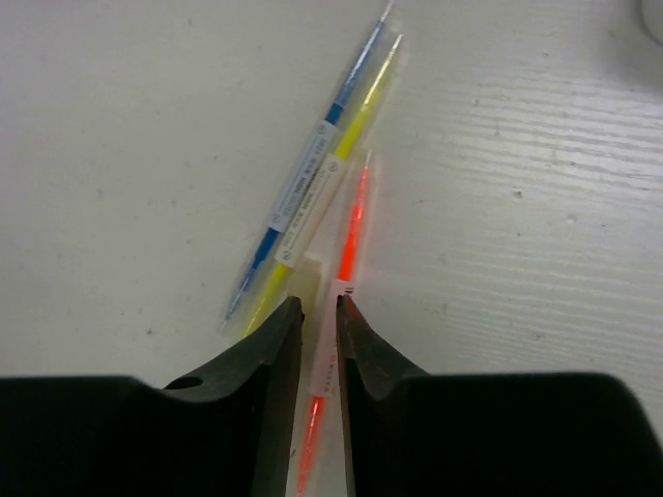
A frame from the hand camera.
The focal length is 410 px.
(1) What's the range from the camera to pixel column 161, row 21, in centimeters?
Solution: 19 centimeters
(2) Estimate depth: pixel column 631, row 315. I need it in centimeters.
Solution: 14 centimeters
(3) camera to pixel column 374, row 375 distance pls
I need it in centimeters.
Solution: 8 centimeters
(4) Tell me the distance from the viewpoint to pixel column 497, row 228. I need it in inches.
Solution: 6 inches
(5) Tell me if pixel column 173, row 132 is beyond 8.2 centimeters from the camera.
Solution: Yep
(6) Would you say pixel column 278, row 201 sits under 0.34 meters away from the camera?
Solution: Yep
